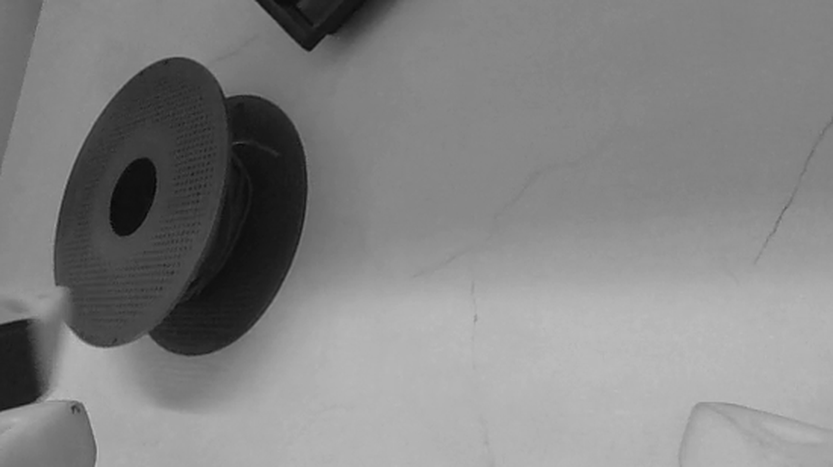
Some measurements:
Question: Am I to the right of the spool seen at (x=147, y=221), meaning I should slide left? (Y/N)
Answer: Y.

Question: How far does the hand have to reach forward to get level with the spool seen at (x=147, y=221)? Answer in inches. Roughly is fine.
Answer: Roughly 10 inches.

